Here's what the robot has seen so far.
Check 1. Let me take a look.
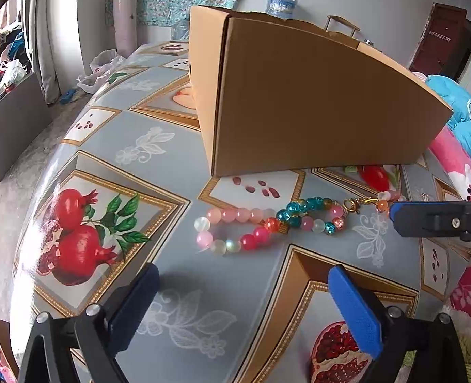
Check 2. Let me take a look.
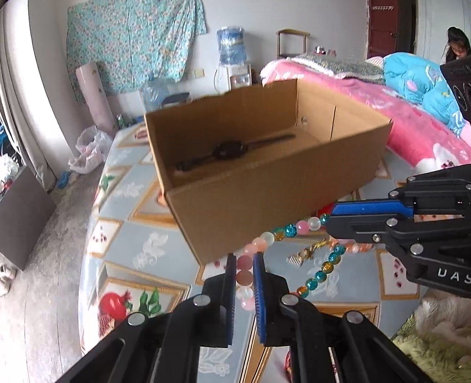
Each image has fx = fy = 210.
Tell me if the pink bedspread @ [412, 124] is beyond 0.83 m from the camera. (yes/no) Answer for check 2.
No.
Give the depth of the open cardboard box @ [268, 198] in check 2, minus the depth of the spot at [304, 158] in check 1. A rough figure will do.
0.03 m.
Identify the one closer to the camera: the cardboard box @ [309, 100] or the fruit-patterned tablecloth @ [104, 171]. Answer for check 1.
The cardboard box.
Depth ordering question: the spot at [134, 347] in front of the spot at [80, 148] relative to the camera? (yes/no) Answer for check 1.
Yes.
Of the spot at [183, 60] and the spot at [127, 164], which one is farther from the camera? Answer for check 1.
The spot at [183, 60].
